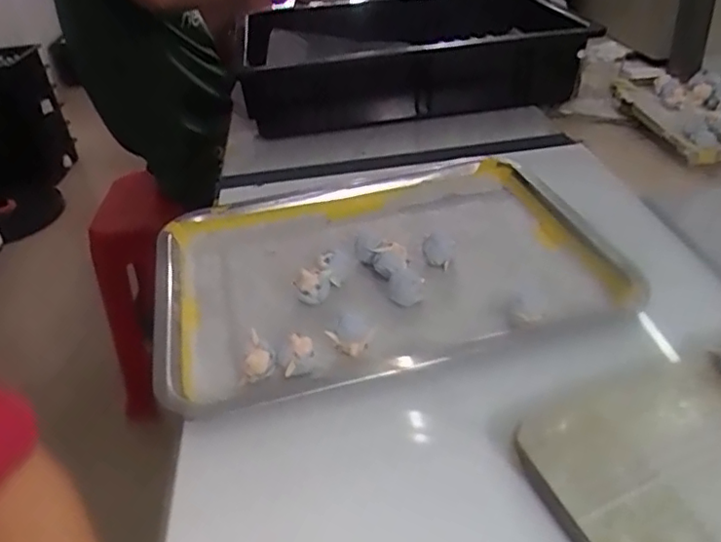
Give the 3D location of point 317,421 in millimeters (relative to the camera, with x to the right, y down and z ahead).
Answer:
(-27, 94, 381)

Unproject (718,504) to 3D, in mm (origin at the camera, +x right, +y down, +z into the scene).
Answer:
(184, 120, 315)

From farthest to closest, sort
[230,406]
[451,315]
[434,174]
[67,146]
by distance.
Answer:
[67,146], [434,174], [451,315], [230,406]

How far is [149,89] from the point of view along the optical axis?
1.069 m

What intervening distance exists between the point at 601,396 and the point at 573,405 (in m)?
0.020

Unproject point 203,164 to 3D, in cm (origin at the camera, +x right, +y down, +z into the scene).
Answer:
(-27.6, -18.7, 107.6)

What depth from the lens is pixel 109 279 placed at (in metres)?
1.296

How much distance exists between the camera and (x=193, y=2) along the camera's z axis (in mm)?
923

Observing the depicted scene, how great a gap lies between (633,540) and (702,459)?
0.071 m

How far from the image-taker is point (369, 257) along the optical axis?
1.622 feet

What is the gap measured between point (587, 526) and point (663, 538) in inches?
1.44

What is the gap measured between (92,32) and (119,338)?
61.1 centimetres

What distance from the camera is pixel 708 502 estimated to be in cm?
31.7

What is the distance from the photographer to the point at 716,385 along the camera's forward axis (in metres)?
0.383

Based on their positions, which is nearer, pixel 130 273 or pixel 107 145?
pixel 130 273

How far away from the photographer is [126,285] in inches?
50.72

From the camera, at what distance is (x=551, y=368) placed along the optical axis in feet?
1.324

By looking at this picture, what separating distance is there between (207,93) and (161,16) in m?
0.137

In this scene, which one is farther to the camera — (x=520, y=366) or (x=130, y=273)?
(x=130, y=273)

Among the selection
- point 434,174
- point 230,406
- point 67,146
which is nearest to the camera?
point 230,406

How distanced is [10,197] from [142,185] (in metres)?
1.353

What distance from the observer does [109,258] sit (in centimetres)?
129.2

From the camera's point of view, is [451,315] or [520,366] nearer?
[520,366]
